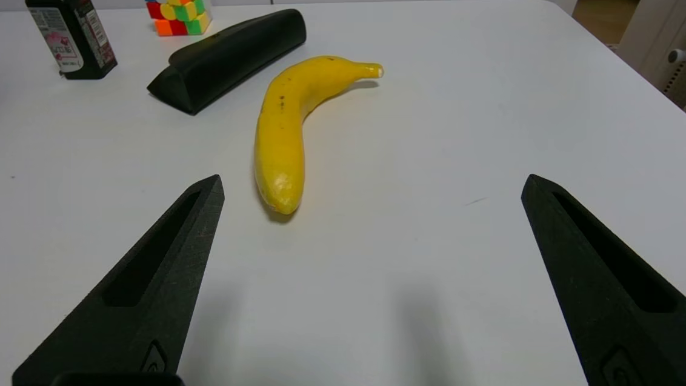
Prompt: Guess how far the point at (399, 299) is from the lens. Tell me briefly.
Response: Approximately 7.7 inches.

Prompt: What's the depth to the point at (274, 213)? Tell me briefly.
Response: I'd estimate 9.6 inches.

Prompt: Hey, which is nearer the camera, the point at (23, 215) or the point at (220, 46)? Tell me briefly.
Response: The point at (23, 215).

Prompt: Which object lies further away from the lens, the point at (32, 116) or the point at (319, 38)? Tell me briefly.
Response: The point at (319, 38) lies farther out.

